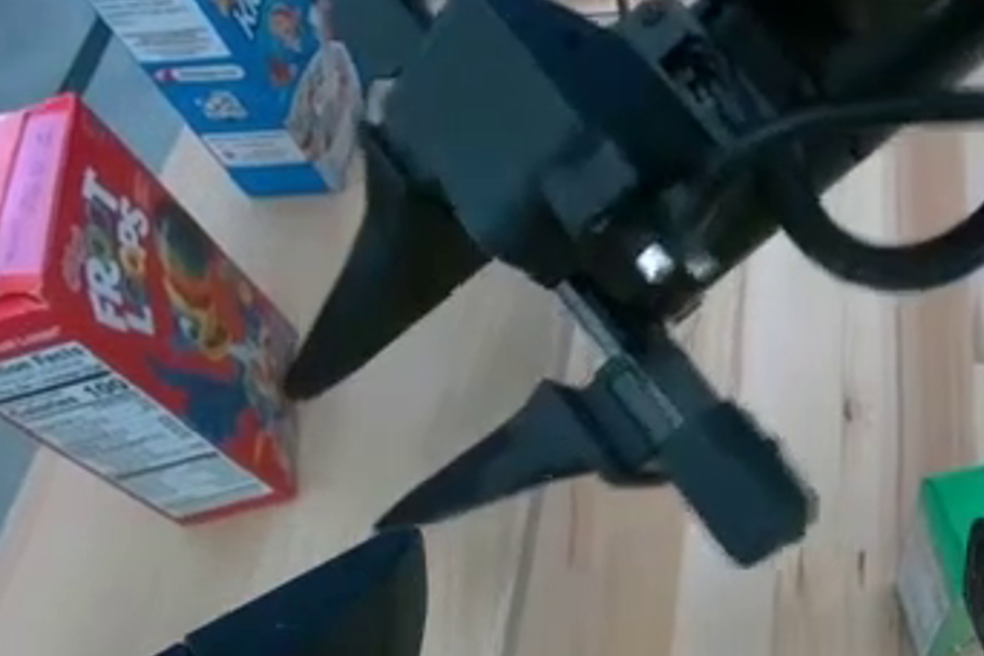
Given the gripper's current pointing direction, how far ahead of the fingertips is the blue box at (211, 24)? [cm] Format: JSON
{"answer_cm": 23.0}
Determine the lateral and vertical displacement of the end effector required to align it with the blue box at (211, 24) in the gripper's frame. [cm] Format: JSON Positive means right and up.
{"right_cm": -14.1, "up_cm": 6.9}
Robot, how far are your fingertips from the red box at (96, 312)? [cm] Format: JSON
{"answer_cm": 19.6}
